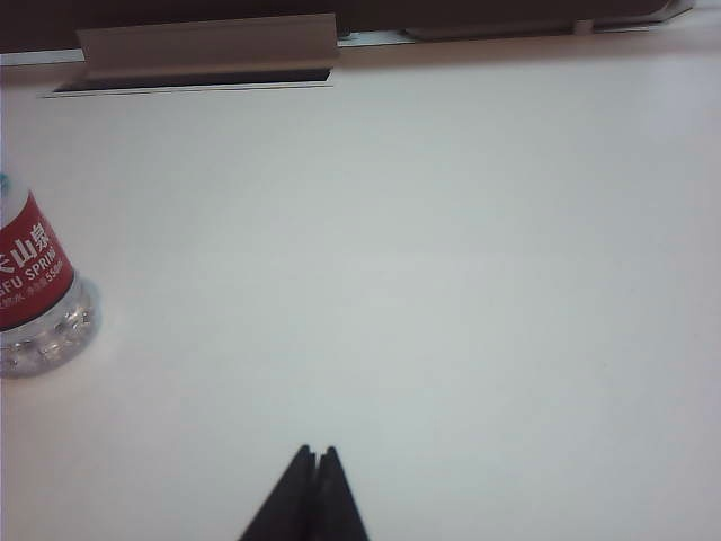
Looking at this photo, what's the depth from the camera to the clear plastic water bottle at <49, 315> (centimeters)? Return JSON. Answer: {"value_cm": 26.7}
